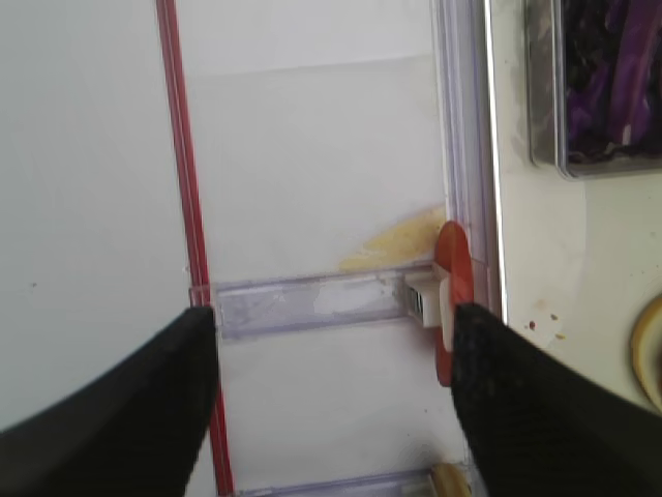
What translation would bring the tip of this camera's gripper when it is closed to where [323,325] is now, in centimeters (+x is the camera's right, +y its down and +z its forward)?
(-0.7, 3.7, 20.5)

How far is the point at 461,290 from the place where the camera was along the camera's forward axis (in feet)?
0.91

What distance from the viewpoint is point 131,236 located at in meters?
0.31

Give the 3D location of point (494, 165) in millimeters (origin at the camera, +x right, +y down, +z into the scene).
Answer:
(100, -37, 313)

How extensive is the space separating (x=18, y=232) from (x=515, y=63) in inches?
12.58

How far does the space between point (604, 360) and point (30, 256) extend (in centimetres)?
37.2

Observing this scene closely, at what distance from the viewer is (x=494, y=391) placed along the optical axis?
0.09 meters

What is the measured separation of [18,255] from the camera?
1.020ft

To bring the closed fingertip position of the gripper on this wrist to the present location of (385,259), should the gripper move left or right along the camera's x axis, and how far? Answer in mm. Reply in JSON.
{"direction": "right", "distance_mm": 33}

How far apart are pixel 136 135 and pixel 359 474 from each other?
26.1 centimetres

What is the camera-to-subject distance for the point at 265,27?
30.4 centimetres

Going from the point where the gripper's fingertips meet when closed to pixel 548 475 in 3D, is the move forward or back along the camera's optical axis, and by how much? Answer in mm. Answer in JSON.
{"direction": "back", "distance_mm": 48}

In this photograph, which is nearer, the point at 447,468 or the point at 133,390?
the point at 133,390

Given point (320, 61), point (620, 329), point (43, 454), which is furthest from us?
point (620, 329)

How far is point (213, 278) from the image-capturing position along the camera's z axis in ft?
1.05

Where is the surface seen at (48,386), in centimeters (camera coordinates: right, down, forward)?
(-17.8, 10.2, 32.1)

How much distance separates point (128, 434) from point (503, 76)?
0.30m

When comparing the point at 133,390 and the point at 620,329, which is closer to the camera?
the point at 133,390

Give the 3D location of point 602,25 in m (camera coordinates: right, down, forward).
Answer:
(0.152, -0.112, 0.287)

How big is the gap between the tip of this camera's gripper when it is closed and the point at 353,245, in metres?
0.20

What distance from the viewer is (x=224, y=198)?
0.31m

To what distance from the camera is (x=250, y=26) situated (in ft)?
0.99

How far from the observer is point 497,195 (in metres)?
0.31

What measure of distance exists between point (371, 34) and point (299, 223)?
0.12 metres

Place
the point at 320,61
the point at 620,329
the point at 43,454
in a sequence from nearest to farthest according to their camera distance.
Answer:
the point at 43,454, the point at 320,61, the point at 620,329

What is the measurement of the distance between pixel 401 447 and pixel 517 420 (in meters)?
0.28

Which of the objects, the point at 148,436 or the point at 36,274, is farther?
the point at 36,274
